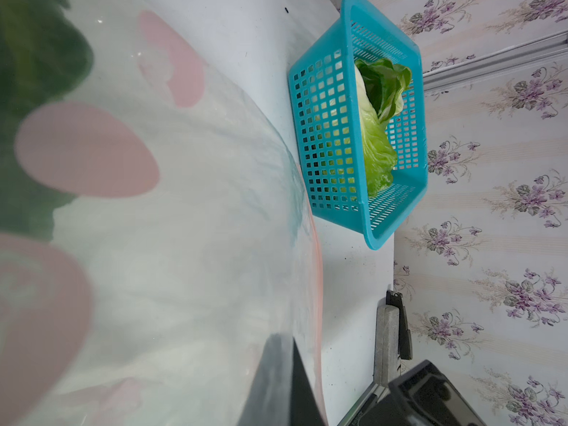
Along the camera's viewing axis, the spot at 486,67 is 24.2 inches out.
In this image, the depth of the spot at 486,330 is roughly 24.9 inches.
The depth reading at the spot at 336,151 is 11.3 inches.
